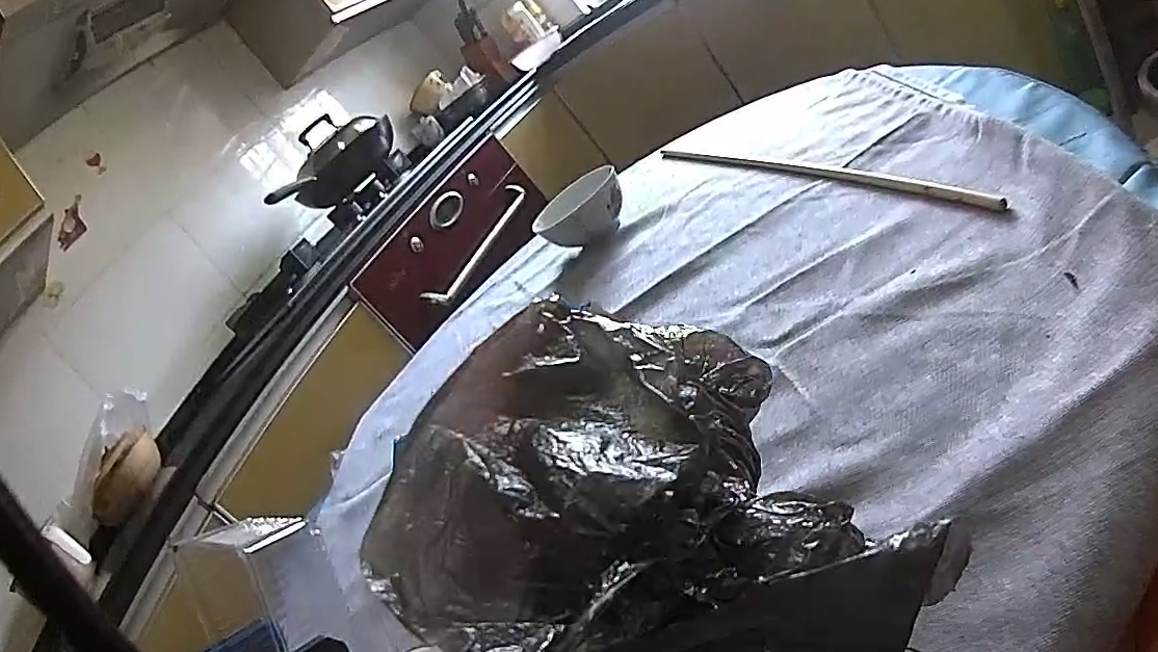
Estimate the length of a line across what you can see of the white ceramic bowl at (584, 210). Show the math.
True size ≈ 10.5 cm
Opposite edges: (535, 234), (620, 192)
Size in pixels = √((620 − 535)² + (234 − 192)²) = 95 px
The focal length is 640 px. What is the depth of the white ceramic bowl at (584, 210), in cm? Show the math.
Distance = focal length × true size / size in pixels = 640 × 10.5 / 95 = 70.7 cm
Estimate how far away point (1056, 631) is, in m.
0.172
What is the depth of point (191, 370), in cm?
114.1
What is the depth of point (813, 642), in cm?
7.3
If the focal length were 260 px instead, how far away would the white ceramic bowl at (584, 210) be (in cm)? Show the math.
Distance = focal length × true size / size in pixels = 260 × 10.5 / 95 = 28.7 cm
